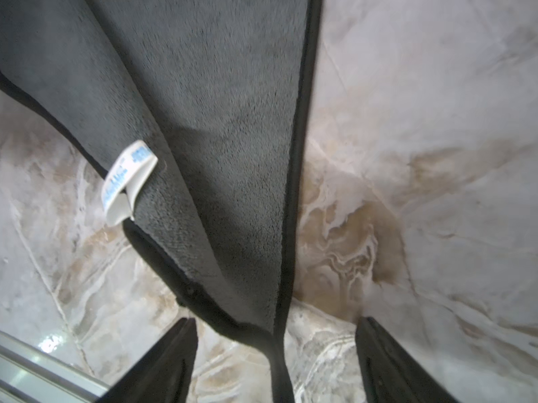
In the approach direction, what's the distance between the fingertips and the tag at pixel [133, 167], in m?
Approx. 0.044 m
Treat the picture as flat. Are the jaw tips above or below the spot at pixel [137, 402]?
Above
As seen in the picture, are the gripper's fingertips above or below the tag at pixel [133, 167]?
Below
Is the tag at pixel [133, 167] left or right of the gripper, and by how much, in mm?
73 mm left
